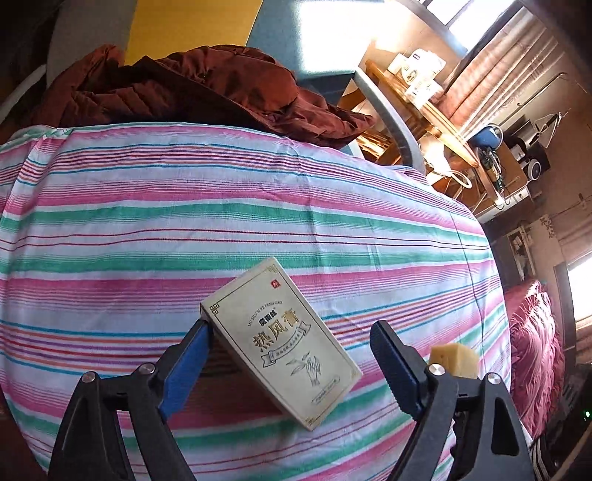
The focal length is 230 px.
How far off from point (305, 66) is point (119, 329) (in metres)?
0.776

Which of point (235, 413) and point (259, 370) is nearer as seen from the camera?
point (259, 370)

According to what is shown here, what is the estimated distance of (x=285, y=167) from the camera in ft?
0.747

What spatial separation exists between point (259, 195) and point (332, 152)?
141mm

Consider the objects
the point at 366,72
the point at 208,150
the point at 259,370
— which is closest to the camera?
the point at 259,370

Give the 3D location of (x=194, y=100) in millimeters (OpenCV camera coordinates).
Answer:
(-131, -215, 232)

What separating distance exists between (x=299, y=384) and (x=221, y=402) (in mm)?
64

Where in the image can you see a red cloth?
(533, 340)

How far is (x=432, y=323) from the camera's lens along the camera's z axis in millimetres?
235

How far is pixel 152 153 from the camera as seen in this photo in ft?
0.570

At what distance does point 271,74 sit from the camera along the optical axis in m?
0.263

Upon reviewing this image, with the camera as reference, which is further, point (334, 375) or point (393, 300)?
point (393, 300)

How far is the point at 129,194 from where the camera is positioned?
0.153m

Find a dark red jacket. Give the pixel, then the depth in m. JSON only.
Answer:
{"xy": [192, 89], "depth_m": 0.226}

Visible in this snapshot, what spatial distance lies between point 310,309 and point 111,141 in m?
0.254

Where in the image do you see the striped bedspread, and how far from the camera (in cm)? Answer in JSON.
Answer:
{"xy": [222, 229], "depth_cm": 17.6}

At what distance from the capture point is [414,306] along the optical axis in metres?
0.232

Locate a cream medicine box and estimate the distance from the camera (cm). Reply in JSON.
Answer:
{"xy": [281, 343], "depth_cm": 11.6}

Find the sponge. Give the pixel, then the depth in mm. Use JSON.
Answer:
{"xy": [453, 357], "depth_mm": 146}

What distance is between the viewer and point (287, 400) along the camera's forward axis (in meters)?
0.105

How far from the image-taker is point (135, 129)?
0.177 meters

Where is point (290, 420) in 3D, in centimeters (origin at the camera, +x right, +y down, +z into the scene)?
(0.0, 12.2, 14.2)
